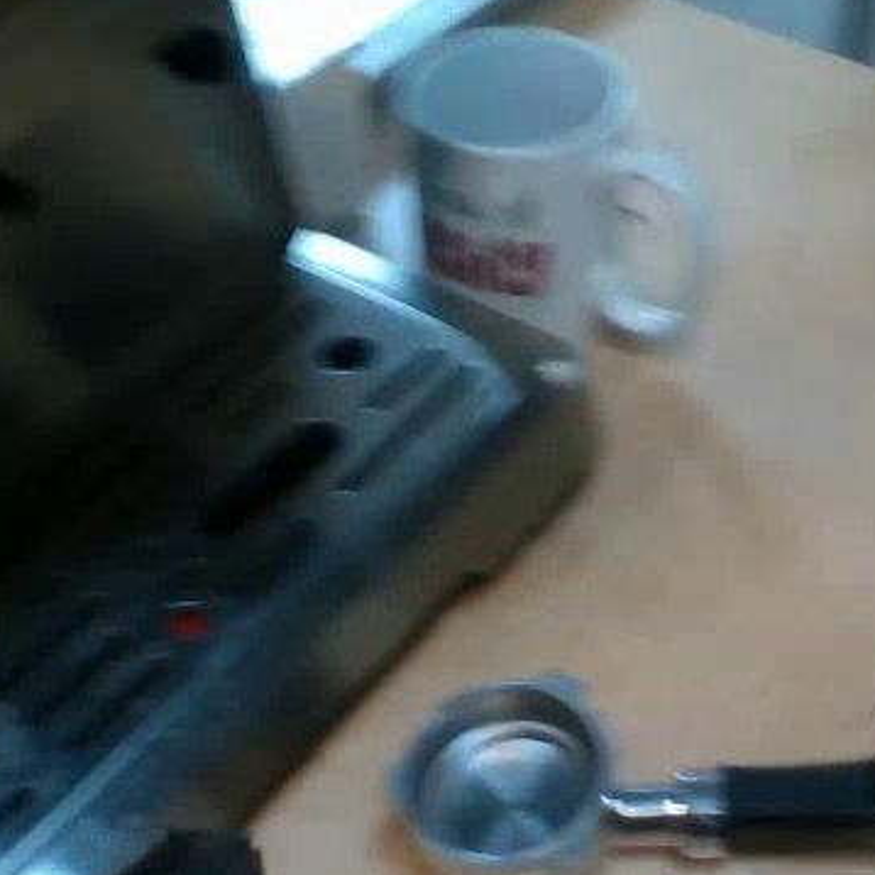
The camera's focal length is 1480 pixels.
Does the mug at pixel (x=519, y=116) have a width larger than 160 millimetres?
No.

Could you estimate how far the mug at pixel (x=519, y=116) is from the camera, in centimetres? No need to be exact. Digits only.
57

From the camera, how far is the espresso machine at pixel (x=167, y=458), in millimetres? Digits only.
458

